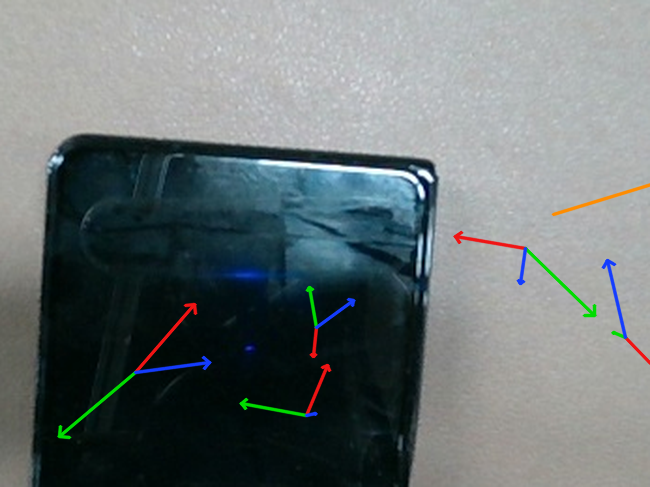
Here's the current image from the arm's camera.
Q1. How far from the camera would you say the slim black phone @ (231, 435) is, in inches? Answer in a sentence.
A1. The slim black phone @ (231, 435) sits about 5.2 inches away.

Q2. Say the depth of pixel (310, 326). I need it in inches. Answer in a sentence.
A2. It's about 5.2 inches away.

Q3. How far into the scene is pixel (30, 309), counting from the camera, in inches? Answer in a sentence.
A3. Pixel (30, 309) sits about 5.4 inches away.

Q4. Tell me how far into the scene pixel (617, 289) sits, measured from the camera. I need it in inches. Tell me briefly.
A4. Somewhere near 6.0 inches.

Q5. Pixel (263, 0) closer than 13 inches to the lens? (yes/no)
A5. Yes.

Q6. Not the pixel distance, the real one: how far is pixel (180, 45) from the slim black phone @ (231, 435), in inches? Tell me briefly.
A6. Approximately 2.9 inches.

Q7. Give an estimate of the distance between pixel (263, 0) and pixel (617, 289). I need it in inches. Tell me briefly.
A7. About 3.6 inches.

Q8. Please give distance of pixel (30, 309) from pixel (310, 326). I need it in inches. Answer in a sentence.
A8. It comes to 2.2 inches.

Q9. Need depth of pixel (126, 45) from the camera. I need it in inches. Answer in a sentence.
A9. It's 5.5 inches away.

